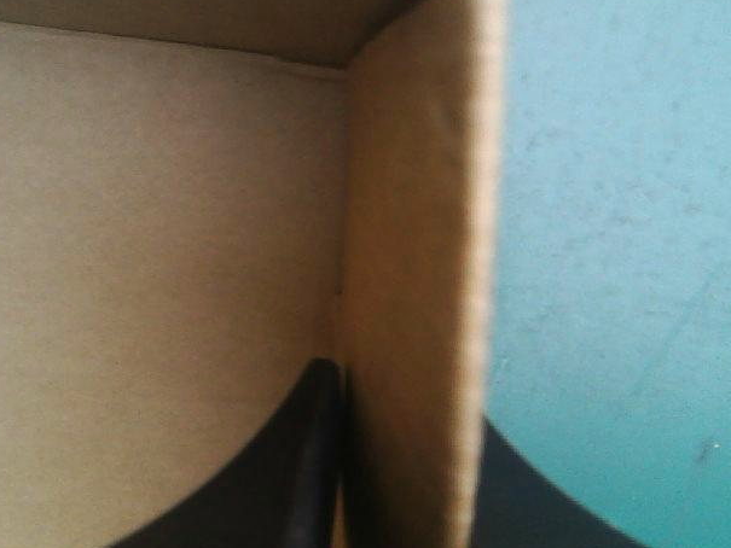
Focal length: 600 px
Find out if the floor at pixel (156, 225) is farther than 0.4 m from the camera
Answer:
nope
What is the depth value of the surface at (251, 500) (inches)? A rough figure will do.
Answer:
3 in
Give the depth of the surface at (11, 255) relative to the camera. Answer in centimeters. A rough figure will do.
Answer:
15 cm
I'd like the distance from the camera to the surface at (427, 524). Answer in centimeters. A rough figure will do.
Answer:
7 cm
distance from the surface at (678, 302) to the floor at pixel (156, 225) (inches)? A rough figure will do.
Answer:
6 in
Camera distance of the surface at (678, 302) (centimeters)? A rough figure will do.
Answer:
17 cm
